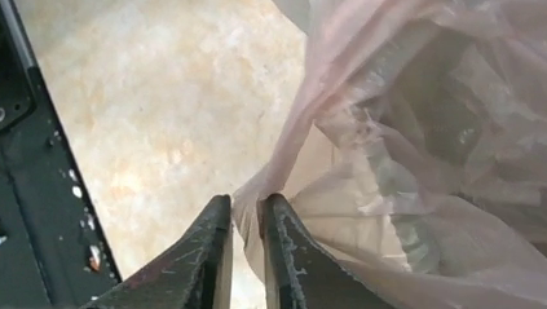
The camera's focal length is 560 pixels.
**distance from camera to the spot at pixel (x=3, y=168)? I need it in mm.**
523 mm

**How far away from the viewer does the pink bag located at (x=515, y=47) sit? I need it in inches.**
5.3 in

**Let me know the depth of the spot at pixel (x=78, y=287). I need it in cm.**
47.5 cm

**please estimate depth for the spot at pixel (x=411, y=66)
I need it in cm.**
13.6 cm

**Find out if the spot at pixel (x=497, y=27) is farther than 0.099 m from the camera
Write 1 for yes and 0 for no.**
1

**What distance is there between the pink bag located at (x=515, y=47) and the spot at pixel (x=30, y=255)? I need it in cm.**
46.2 cm

